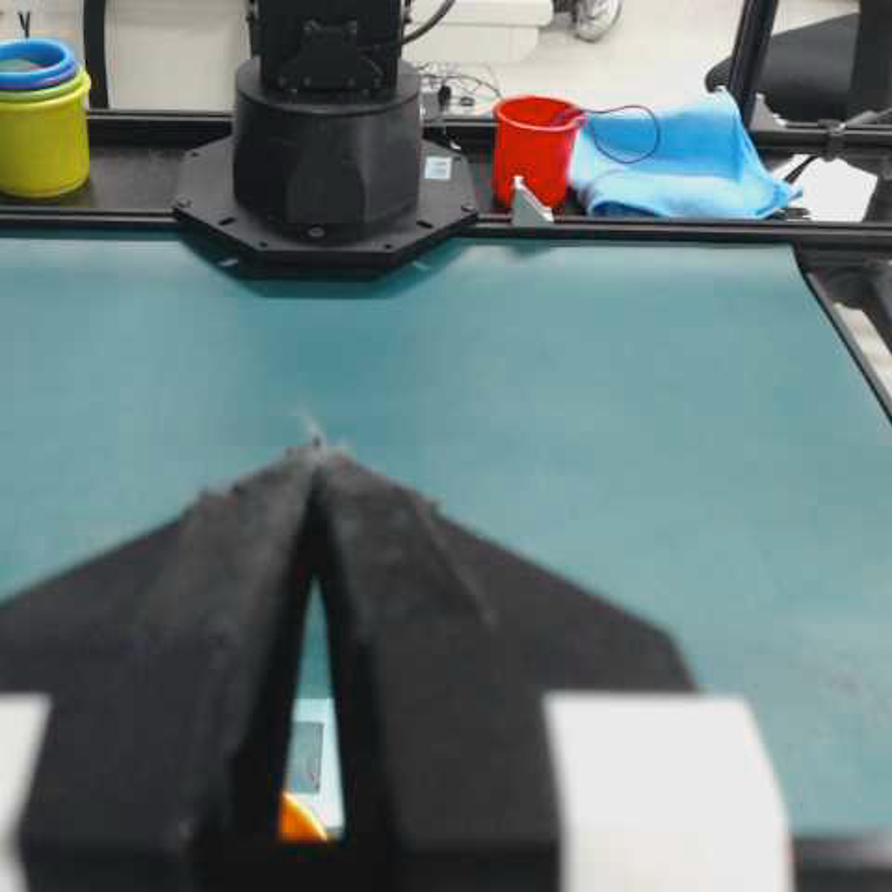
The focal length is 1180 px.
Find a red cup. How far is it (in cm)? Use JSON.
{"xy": [536, 147], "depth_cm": 86.9}
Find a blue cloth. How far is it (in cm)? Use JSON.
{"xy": [662, 157], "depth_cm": 93.2}
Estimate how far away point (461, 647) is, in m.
0.094
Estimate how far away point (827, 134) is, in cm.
96.4
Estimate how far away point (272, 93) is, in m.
0.746
